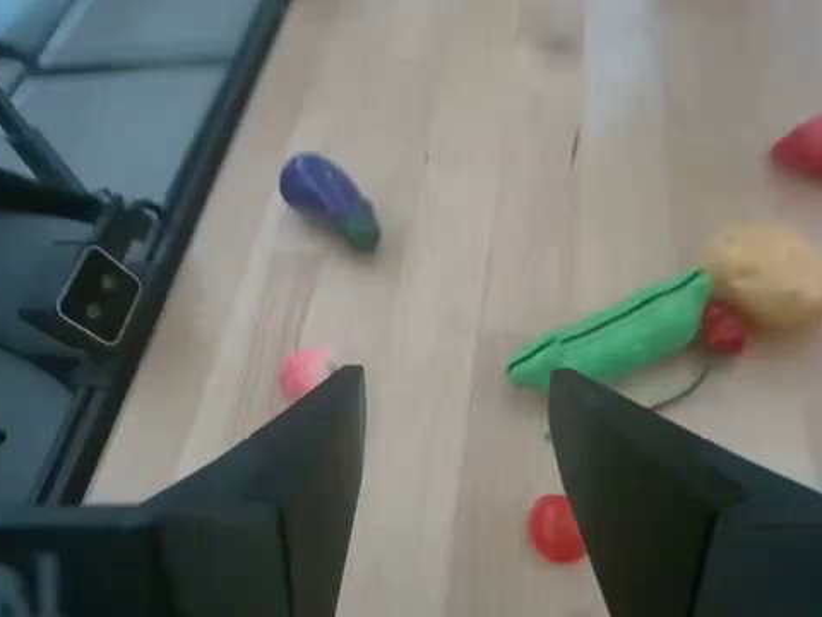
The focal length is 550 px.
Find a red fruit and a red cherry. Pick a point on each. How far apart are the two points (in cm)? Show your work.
Red fruit: at (810, 151), depth ≈ 27.3 cm
Red cherry: at (552, 521), depth ≈ 21.3 cm
Gap in the image plane ≈ 21.6 cm
Depth gap = 27.3 − 21.3 = 6.0 cm
Straight-line distance = √(gap in the image plane² + depth gap²) = √(21.6² + 6.0²) = 22.4 cm
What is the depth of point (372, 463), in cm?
25.9
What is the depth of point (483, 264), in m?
0.300
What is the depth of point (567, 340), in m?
0.240
